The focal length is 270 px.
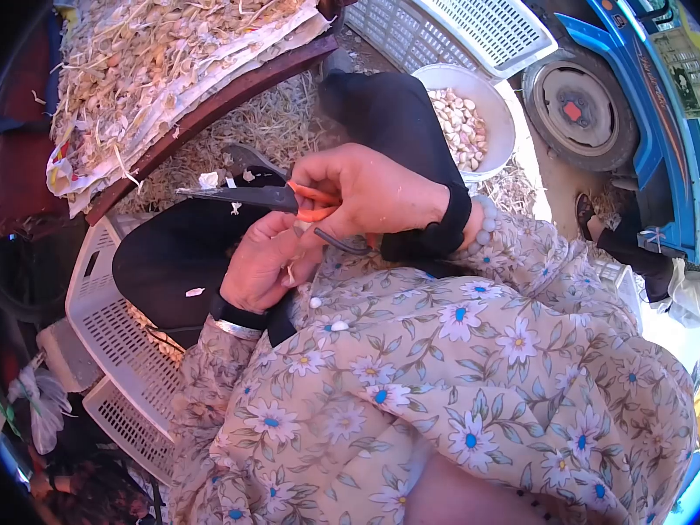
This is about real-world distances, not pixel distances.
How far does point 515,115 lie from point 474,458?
1041 mm

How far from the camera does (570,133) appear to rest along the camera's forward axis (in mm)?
617

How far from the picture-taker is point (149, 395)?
48.7 centimetres

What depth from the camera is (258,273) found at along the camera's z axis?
234 millimetres

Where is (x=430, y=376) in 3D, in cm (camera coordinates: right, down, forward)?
(4.7, 6.7, 14.2)

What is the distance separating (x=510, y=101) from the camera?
0.70 meters

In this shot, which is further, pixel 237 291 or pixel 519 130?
pixel 519 130

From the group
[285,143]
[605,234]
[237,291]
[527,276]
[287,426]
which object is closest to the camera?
[287,426]

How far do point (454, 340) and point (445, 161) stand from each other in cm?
28.4

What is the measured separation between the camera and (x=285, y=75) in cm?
45.0

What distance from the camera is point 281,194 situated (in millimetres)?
172

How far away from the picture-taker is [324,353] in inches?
6.06

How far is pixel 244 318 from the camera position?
0.813 ft

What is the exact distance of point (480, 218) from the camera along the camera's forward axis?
20.3cm

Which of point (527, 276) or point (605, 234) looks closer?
point (527, 276)

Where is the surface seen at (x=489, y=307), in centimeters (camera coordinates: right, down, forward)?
(8.1, 2.6, 14.1)

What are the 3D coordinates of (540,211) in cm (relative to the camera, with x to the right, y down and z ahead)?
(67.2, -18.4, 76.6)

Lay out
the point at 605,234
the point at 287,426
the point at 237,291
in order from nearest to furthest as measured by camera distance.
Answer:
the point at 287,426 < the point at 237,291 < the point at 605,234

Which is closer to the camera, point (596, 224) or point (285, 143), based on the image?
point (285, 143)

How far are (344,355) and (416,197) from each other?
122 millimetres

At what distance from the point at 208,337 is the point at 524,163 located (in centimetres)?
99.1

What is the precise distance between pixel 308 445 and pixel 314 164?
189 millimetres

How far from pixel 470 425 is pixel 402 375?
5.4 centimetres
